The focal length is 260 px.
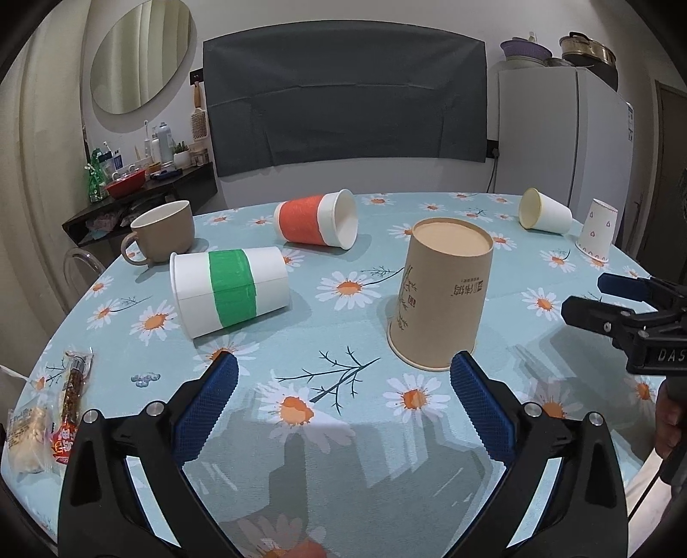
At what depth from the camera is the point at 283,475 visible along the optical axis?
11.2 cm

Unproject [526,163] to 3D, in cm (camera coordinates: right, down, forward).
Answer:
(75.6, -48.0, 82.0)

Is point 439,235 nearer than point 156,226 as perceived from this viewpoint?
Yes

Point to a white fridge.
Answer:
[563, 137]

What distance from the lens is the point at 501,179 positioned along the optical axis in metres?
1.010

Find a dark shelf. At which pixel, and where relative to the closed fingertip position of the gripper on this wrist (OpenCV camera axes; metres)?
(145, 192), offset (-0.651, -0.325, 0.526)

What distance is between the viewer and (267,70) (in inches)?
28.55

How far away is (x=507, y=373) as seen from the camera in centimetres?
15.6

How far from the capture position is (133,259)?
0.347 m

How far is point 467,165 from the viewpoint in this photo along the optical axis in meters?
1.013

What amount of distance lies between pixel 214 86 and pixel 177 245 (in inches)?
33.43

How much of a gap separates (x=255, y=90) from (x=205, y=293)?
3.159 feet

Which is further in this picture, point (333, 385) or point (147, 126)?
point (147, 126)

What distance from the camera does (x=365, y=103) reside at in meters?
0.839

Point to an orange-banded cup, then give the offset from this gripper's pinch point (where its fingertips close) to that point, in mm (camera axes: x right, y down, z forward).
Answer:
(317, 219), offset (-27, -102, 156)

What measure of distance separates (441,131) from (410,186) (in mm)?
285

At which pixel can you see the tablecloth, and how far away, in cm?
(343, 343), 19.6 cm

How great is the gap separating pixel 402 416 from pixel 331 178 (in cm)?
98.9

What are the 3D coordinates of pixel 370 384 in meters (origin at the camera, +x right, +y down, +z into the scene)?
(0.018, 0.069, 0.163)

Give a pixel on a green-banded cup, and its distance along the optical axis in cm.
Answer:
(229,295), 18.0 cm

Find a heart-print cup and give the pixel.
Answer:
[597, 236]

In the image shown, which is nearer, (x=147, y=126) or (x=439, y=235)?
(x=439, y=235)

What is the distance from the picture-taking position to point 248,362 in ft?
0.595
